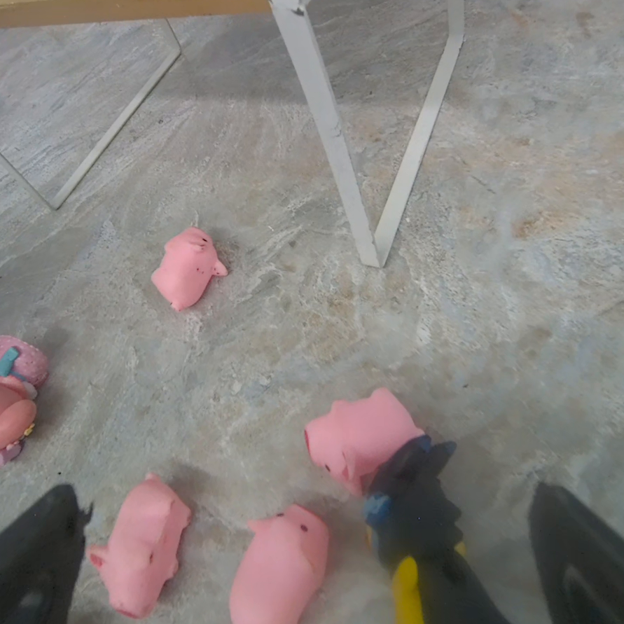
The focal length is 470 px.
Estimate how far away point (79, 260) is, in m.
0.348
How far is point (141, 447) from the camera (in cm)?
25.0
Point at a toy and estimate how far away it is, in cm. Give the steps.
Location: (135, 562)
Endpoints: (114, 527), (175, 572)
Span in the image = √((175 - 114)² + (572 - 527)²) = 76 px
Physical span ≈ 3.3 cm
Distance from the camera = focal length × physical span / span in the image = 470 × 3.3 / 76 = 20.4 cm
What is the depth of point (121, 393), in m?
0.272
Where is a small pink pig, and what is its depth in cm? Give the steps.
Location: (280, 577)
Endpoints: (238, 569), (316, 591)
Span in the image = √((316 - 238)² + (591 - 569)²) = 81 px
Physical span ≈ 3.1 cm
Distance from the camera = focal length × physical span / span in the image = 470 × 3.1 / 81 = 18.0 cm
